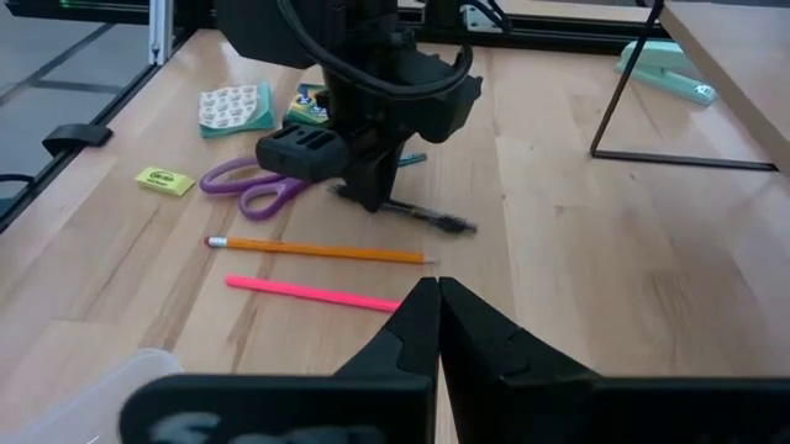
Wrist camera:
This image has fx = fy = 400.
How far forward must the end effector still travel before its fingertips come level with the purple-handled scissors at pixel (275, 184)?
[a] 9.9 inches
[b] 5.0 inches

a

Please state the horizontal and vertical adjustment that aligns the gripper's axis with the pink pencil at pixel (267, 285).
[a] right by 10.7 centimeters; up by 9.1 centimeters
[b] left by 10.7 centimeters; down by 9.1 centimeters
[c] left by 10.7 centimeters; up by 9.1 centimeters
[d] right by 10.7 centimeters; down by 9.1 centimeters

b

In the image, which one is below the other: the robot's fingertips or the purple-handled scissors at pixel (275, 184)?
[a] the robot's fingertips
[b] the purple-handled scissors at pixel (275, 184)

a

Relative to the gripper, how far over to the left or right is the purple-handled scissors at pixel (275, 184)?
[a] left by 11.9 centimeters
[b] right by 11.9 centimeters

a

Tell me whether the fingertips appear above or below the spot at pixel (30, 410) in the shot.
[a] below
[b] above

b

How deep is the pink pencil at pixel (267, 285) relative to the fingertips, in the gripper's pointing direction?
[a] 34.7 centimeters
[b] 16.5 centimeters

b

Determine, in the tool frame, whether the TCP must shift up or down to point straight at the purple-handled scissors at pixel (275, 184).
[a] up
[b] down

b

